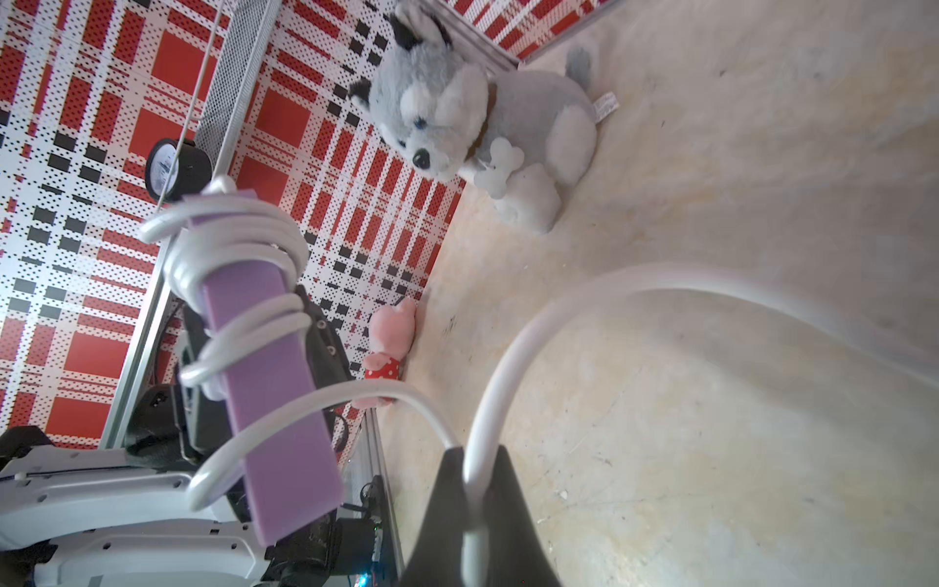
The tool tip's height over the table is 16 cm.
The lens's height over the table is 22 cm.
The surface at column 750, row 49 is 0 cm above the table.
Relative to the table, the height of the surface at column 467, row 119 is 14 cm.
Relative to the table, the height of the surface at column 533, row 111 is 8 cm.
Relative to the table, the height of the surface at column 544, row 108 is 7 cm.
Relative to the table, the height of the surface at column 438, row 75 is 18 cm.
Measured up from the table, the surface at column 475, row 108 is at 14 cm.
